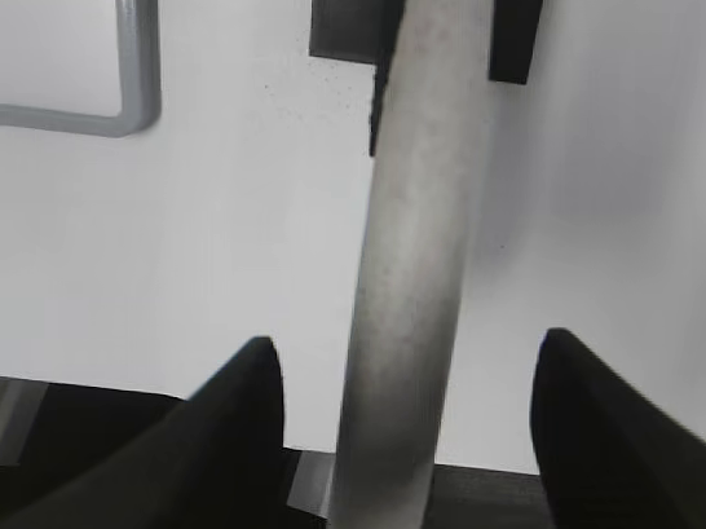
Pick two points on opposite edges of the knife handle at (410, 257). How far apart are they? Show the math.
Physical span ≈ 1.8 cm
Edge pixels: (362, 249), (464, 266)
Apparent span = √((464 - 362)² + (266 - 249)²) = 103 px
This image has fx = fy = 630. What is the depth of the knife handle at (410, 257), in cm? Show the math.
Depth = focal length · physical span / apparent span = 630 · 1.8 / 103 = 11.0 cm
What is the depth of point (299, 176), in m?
0.25
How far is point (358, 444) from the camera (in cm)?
11.5
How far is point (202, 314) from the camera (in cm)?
27.3
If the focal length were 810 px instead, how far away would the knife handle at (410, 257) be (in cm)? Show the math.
Depth = focal length · physical span / apparent span = 810 · 1.8 / 103 = 14.2 cm
